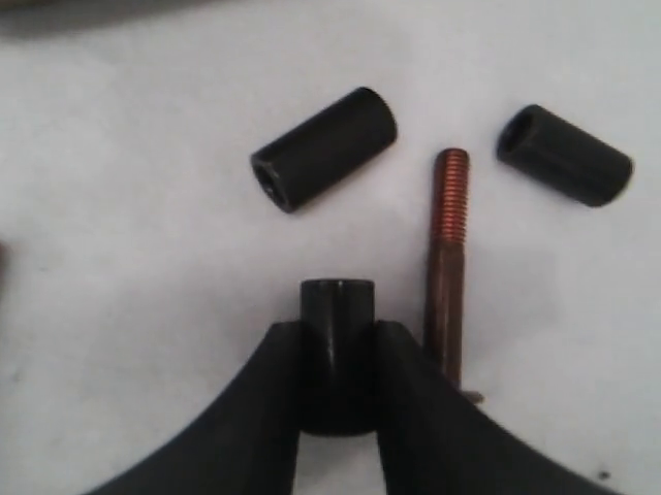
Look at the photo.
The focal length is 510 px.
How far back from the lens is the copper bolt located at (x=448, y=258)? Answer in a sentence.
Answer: The estimated depth of the copper bolt located at (x=448, y=258) from the camera is 0.135 m.
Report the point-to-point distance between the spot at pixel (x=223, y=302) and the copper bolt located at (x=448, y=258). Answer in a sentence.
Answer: Going straight from the spot at pixel (x=223, y=302) to the copper bolt located at (x=448, y=258) covers 0.059 m.
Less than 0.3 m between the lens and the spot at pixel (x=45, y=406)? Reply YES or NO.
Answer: YES.
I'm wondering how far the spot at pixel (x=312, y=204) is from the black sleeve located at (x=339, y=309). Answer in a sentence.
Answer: The direct distance between the black sleeve located at (x=339, y=309) and the spot at pixel (x=312, y=204) works out to 0.037 m.
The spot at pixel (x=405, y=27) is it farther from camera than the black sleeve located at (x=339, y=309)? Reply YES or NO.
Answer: YES.
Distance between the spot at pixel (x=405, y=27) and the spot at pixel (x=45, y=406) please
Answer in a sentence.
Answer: In the real scene, the spot at pixel (x=405, y=27) and the spot at pixel (x=45, y=406) are separated by 0.134 m, point to point.
